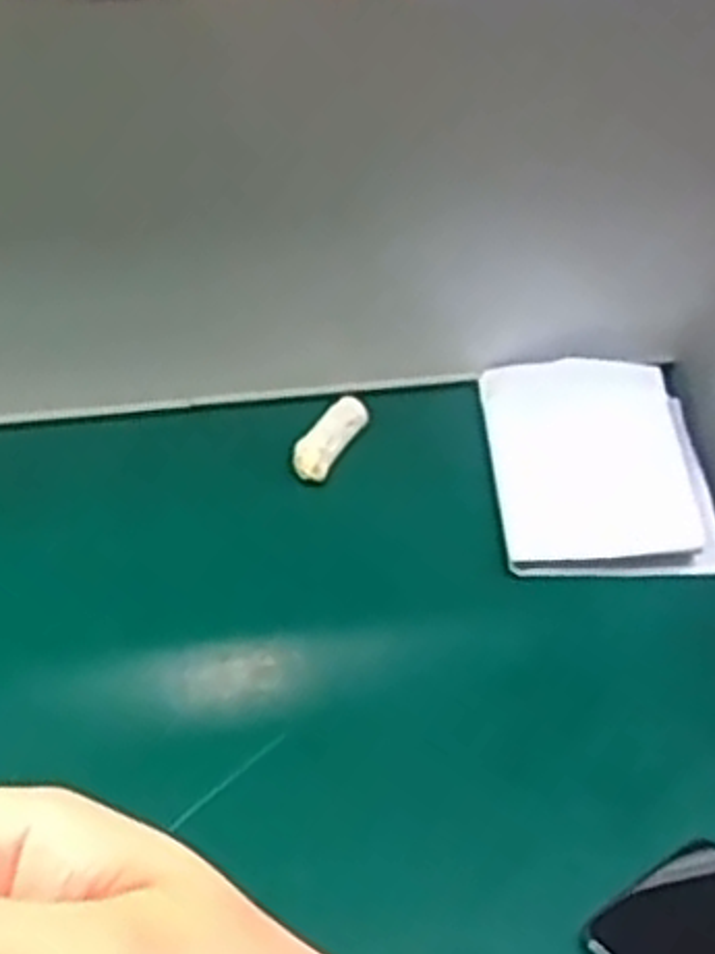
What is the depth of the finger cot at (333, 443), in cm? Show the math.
Opposite edges: (358, 397), (298, 478)
Physical span ≈ 5.3 cm
Apparent span = √((358 - 298)² + (478 - 397)²) = 101 px
Focal length ≈ 1280 px
Depth = focal length × physical span / apparent span = 1280 × 5.3 / 101 = 67.2 cm
